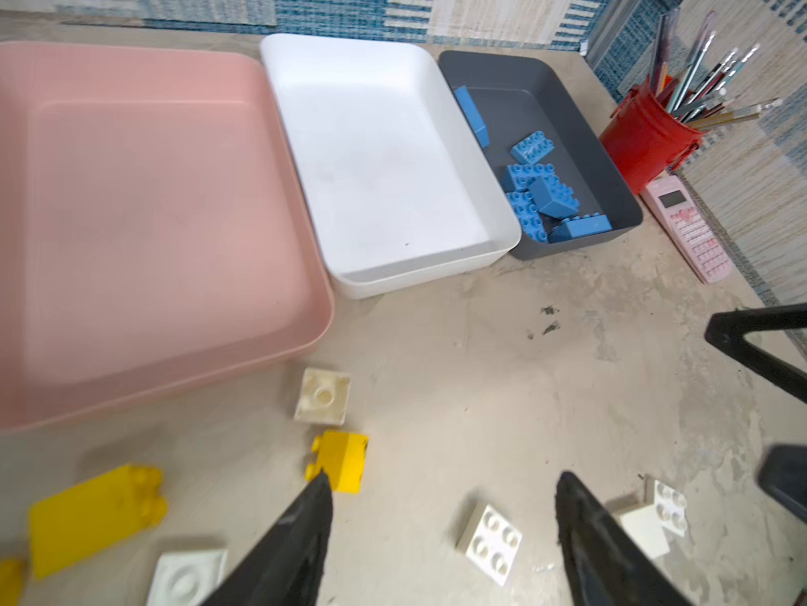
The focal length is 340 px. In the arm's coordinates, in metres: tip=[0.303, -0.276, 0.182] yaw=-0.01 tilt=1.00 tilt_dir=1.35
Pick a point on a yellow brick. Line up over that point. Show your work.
Yellow brick: at (114, 506)
Where the gripper would land: (366, 492)
Gap right in the picture: about -0.128 m
Gap up in the picture: about -0.004 m
Picture right, in the arm's axes = (cos(yaw), sin(yaw)) = (cos(-0.01), sin(-0.01)) = (1.000, -0.010)
Picture up, in the arm's axes = (-sin(yaw), cos(yaw)) = (0.010, 1.000)
Move = gap right * picture right + gap up * picture up = -0.128 * (1.000, -0.010) + (-0.004) * (0.010, 1.000) = (-0.128, -0.003) m
Goal = tip + move = (0.303, -0.276) + (-0.128, -0.003) = (0.175, -0.279) m
Length of the move = sqrt((-0.128)^2 + (-0.003)^2) = 0.128 m
Lined up already (within 0.02 m)? 0.128 >= 0.02, so no
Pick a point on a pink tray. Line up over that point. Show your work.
Pink tray: at (155, 281)
Where the gripper would land: (366, 492)
Gap right in the picture: about -0.162 m
Gap up in the picture: about 0.127 m
Picture right, in the arm's axes = (cos(yaw), sin(yaw)) = (cos(-0.01), sin(-0.01)) = (1.000, -0.010)
Picture up, in the arm's axes = (-sin(yaw), cos(yaw)) = (0.010, 1.000)
Move = gap right * picture right + gap up * picture up = -0.162 * (1.000, -0.010) + 0.127 * (0.010, 1.000) = (-0.161, 0.129) m
Goal = tip + move = (0.303, -0.276) + (-0.161, 0.129) = (0.142, -0.147) m
Length of the move = sqrt((-0.161)^2 + 0.129^2) = 0.206 m
Lined up already (within 0.02 m)? 0.206 >= 0.02, so no
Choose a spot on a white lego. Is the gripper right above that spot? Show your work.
White lego: at (491, 539)
Where the gripper would land: (366, 492)
Gap right in the picture: about 0.084 m
Gap up in the picture: about -0.027 m
Picture right, in the arm's axes = (cos(yaw), sin(yaw)) = (cos(-0.01), sin(-0.01)) = (1.000, -0.010)
Picture up, in the arm's axes = (-sin(yaw), cos(yaw)) = (0.010, 1.000)
Move = gap right * picture right + gap up * picture up = 0.084 * (1.000, -0.010) + (-0.027) * (0.010, 1.000) = (0.084, -0.028) m
Goal = tip + move = (0.303, -0.276) + (0.084, -0.028) = (0.387, -0.304) m
Length of the move = sqrt(0.084^2 + (-0.028)^2) = 0.089 m
Lined up (within 0.02 m)? 0.089 >= 0.02, so no
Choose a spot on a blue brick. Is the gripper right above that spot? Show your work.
Blue brick: at (534, 146)
Where the gripper would land: (366, 492)
Gap right in the picture: about 0.175 m
Gap up in the picture: about 0.361 m
Picture right, in the arm's axes = (cos(yaw), sin(yaw)) = (cos(-0.01), sin(-0.01)) = (1.000, -0.010)
Picture up, in the arm's axes = (-sin(yaw), cos(yaw)) = (0.010, 1.000)
Move = gap right * picture right + gap up * picture up = 0.175 * (1.000, -0.010) + 0.361 * (0.010, 1.000) = (0.179, 0.359) m
Goal = tip + move = (0.303, -0.276) + (0.179, 0.359) = (0.482, 0.083) m
Length of the move = sqrt(0.179^2 + 0.359^2) = 0.401 m
Lined up (within 0.02 m)? 0.401 >= 0.02, so no
